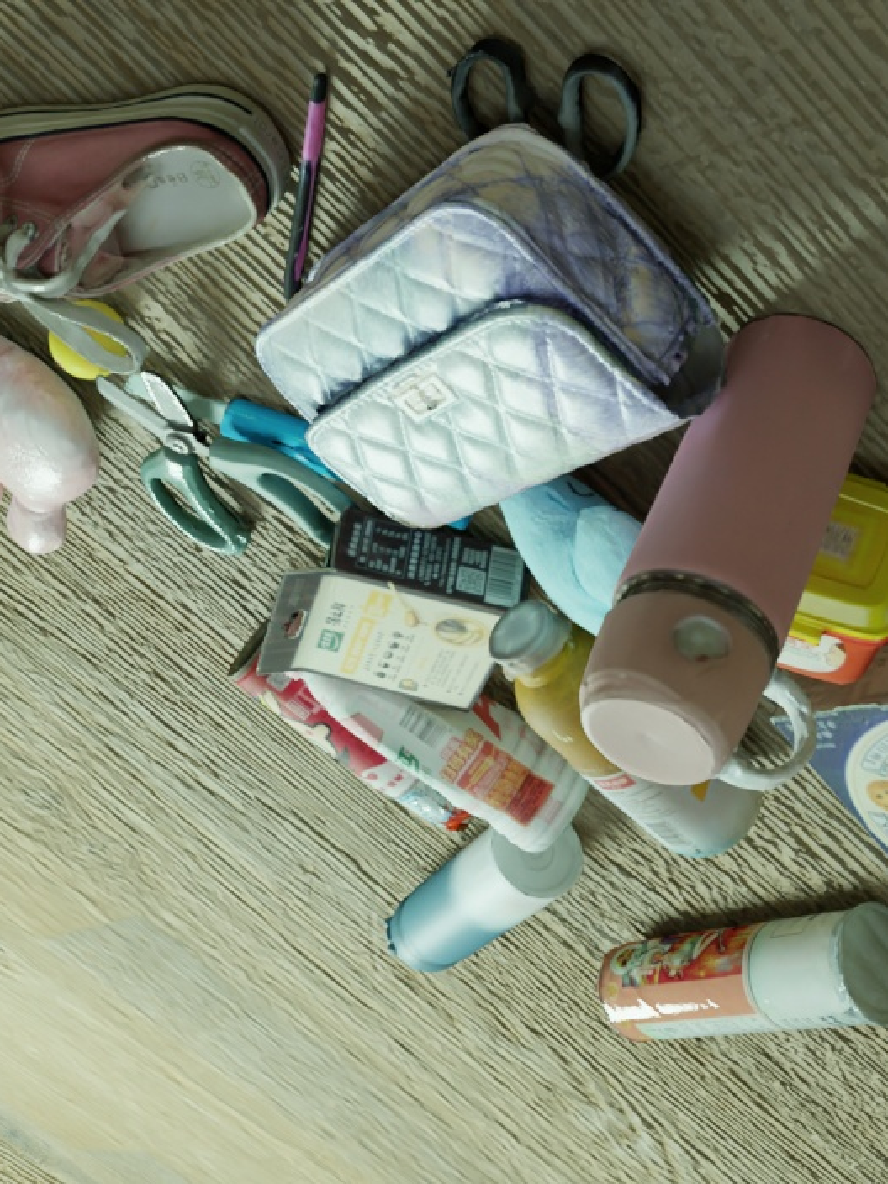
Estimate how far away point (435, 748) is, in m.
0.877
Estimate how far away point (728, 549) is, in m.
0.554
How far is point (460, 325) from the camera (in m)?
0.615
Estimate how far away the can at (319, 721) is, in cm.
95.8
